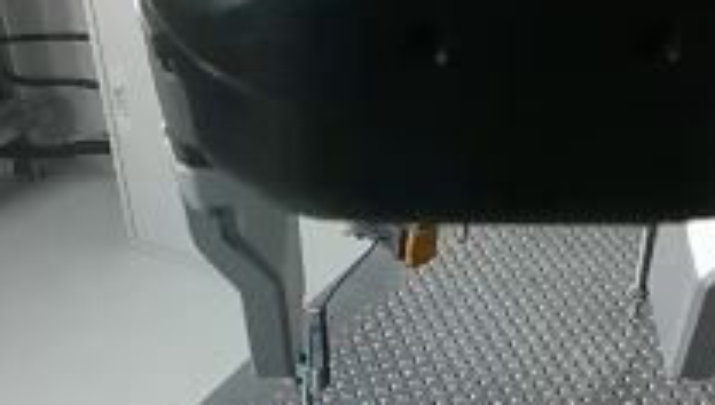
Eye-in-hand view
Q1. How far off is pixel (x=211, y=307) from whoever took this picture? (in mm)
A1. 2135 mm

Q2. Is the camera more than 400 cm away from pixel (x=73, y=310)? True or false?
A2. false

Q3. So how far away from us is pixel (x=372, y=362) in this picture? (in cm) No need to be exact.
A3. 86 cm

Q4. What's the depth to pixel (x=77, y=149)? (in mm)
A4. 2535 mm

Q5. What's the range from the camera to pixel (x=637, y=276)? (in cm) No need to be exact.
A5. 95 cm

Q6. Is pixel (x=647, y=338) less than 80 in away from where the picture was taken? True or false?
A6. true

